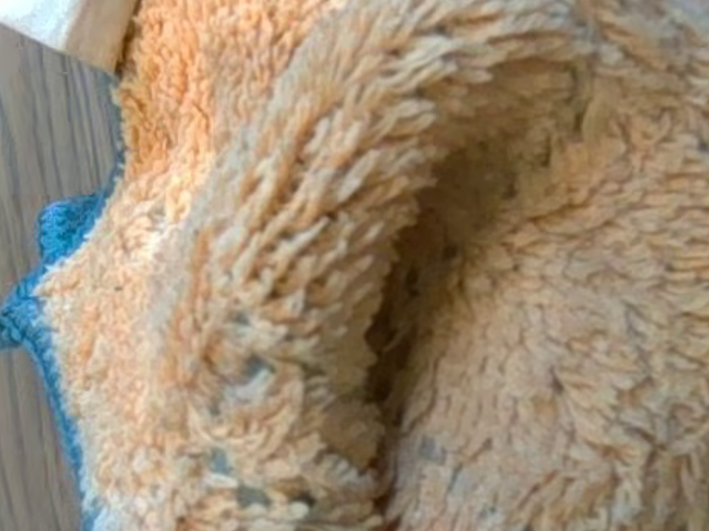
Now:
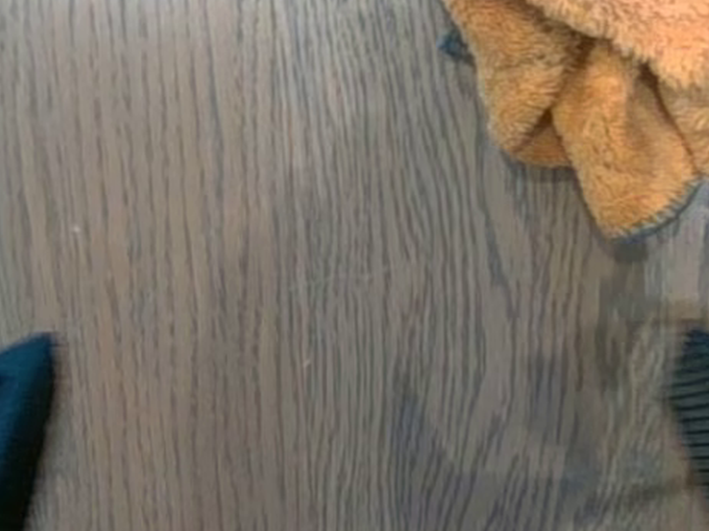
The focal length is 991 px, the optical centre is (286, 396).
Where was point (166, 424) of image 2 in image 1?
out of view
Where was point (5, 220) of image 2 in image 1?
out of view
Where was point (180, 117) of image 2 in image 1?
out of view
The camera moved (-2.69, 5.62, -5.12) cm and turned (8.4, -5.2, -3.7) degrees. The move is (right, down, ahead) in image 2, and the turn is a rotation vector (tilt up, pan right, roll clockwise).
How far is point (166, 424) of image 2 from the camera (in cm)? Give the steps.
Match in image 1: out of view, so can't triangulate
Depth ≈ 40.0 cm
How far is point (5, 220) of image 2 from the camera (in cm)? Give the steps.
Match in image 1: out of view, so can't triangulate
Depth ≈ 40.0 cm
